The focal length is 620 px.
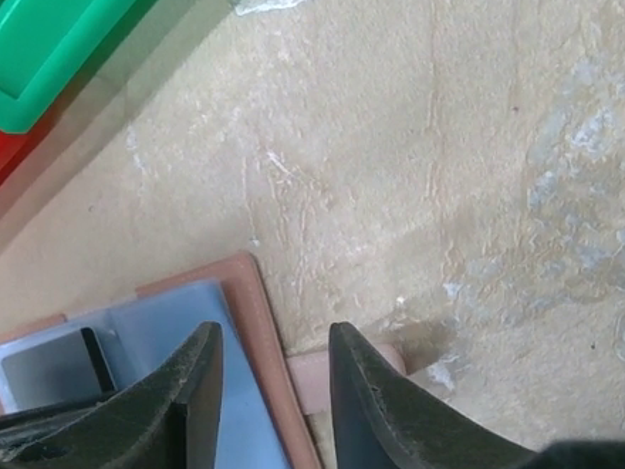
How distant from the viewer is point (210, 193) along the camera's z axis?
223 mm

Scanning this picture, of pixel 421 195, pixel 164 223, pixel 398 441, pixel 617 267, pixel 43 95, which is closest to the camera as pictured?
pixel 398 441

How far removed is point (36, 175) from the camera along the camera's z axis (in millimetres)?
264

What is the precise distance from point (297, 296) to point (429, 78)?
8.3cm

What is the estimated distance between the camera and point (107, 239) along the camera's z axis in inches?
9.85

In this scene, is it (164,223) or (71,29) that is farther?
(164,223)

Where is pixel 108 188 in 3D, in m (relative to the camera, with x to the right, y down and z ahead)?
(-0.082, -0.018, 0.246)

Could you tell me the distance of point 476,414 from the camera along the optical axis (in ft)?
0.624

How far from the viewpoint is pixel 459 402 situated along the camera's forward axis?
0.630ft

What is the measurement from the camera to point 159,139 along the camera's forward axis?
230 mm

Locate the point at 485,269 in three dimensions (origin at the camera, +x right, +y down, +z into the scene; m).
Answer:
(0.050, 0.010, 0.183)

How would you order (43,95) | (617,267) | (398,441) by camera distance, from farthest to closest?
1. (43,95)
2. (617,267)
3. (398,441)

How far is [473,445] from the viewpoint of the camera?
0.076 metres

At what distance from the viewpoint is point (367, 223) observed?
19.7 cm

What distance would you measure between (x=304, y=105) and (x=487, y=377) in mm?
102

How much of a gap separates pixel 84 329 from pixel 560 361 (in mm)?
185

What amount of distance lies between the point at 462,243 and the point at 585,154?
4.1cm

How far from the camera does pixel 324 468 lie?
22.2 centimetres

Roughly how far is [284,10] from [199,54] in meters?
0.036

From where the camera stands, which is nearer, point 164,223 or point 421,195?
point 421,195

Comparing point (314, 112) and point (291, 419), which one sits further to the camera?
point (291, 419)

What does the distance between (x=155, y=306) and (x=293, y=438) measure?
0.074 metres

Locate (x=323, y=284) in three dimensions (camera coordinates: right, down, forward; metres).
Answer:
(0.003, 0.017, 0.208)
